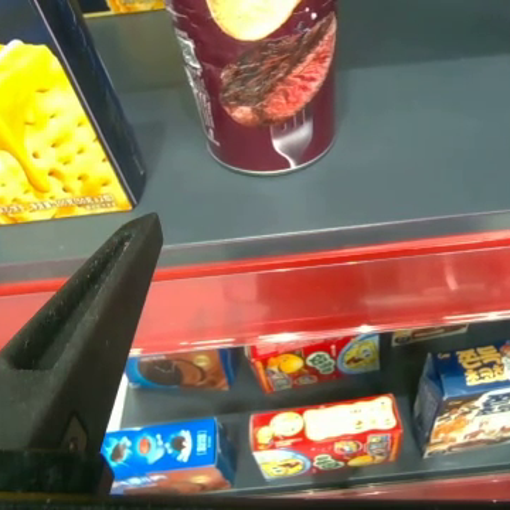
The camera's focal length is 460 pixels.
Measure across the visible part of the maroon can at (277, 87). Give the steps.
Real span ≈ 6.0 cm
Opposite edges: (191, 87), (333, 87)
Span in pixels = 333 - 191 = 142 px
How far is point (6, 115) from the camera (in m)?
0.167
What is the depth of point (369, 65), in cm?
27.0
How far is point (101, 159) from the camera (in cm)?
18.6
